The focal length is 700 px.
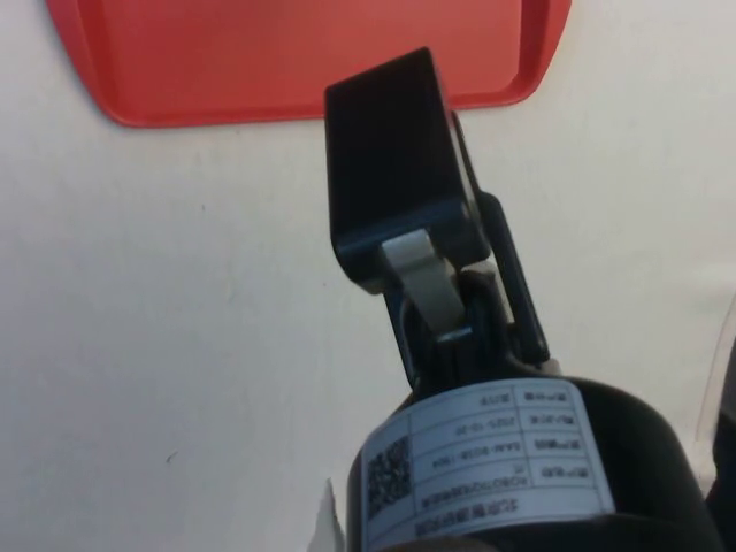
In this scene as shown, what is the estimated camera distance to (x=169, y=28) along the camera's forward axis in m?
0.53

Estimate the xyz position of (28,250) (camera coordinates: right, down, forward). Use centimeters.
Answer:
(-27.6, -3.1, 56.9)

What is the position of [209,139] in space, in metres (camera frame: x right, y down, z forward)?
(-0.128, -0.119, 0.561)

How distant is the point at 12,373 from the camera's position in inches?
23.89

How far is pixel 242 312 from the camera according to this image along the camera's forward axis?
622 mm

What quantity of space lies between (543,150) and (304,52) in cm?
22.2

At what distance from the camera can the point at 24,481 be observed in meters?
0.65

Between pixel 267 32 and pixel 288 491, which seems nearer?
pixel 267 32

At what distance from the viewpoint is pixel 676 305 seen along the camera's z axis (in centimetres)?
69.6

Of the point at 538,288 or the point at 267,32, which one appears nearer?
the point at 267,32

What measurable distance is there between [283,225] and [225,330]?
11.0cm

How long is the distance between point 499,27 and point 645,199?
21.2cm

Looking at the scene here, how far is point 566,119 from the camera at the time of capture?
1.987 ft

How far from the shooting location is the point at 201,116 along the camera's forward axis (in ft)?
1.80

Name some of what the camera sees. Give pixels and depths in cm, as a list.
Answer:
- tray (288, 58): 54.8 cm

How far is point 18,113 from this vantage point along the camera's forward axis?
1.742 ft

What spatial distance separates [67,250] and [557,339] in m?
0.45

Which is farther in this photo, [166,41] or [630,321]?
[630,321]
